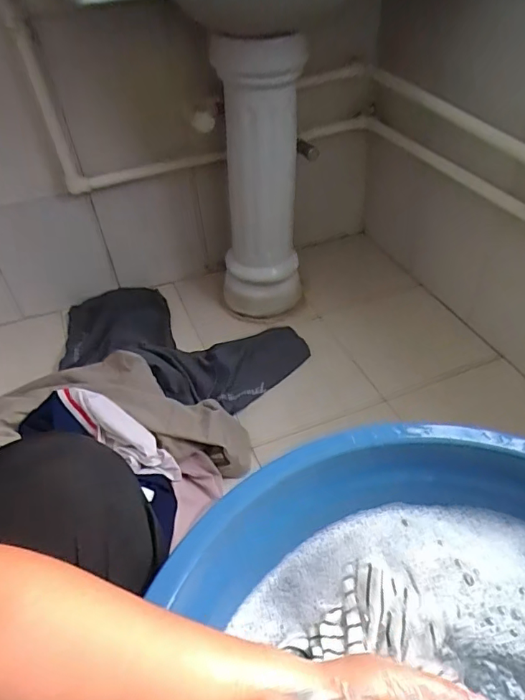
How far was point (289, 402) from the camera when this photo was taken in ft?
3.484

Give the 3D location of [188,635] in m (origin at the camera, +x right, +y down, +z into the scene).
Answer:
(-0.044, 0.170, 0.296)

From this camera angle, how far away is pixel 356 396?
1.073 m

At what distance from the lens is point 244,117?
0.866 m

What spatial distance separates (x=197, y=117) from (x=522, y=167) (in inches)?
23.76

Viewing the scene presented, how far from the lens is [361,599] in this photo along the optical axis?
1.385ft

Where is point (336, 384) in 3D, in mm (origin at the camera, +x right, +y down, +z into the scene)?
(163, 75, 1088)

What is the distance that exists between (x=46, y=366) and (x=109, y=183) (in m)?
0.464

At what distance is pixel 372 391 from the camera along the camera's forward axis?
1.077 meters

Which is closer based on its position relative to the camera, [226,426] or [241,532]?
[241,532]

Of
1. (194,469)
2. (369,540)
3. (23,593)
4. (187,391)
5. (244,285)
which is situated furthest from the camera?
(244,285)

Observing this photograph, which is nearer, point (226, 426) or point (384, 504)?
point (384, 504)

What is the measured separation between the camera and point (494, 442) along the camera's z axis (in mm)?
453

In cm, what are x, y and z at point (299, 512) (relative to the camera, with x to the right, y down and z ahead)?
(3.4, 14.9, 45.6)

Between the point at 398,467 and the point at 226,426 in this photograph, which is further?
the point at 226,426

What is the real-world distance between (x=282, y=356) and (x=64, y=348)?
1.782 feet

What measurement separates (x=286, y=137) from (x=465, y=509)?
29.92 inches

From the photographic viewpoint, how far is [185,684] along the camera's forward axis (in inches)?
10.79

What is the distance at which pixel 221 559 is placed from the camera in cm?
40.4

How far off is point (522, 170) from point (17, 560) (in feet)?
3.061

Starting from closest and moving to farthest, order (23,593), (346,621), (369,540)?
(23,593)
(346,621)
(369,540)

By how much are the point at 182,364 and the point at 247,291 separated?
278 millimetres

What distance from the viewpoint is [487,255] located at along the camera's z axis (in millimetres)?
1104
